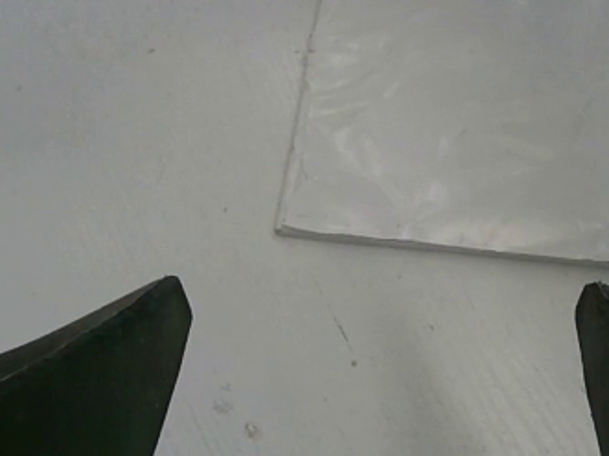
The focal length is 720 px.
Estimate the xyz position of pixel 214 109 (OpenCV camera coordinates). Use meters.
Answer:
(-0.041, -0.056, 0.349)

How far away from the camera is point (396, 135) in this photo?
0.321 metres

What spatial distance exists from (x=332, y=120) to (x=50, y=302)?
146mm

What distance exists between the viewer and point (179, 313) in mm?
155

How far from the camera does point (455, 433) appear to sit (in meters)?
0.279

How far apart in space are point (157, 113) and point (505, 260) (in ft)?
0.579

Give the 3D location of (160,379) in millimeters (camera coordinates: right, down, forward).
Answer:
(-27, 29, 142)

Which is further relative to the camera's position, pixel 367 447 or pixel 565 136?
pixel 565 136

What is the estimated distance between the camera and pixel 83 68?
36.9 centimetres

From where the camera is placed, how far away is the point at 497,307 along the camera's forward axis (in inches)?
11.51

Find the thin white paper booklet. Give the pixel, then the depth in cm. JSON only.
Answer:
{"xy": [492, 45], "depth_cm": 32.7}

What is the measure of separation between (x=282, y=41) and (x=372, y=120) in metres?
0.066

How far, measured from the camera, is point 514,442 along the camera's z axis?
27.3 centimetres

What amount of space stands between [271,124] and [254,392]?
0.403 ft

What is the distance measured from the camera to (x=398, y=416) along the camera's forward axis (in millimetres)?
285

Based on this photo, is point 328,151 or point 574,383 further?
point 328,151

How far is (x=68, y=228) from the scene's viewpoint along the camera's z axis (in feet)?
1.113

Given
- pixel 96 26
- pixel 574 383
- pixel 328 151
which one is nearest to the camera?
pixel 574 383
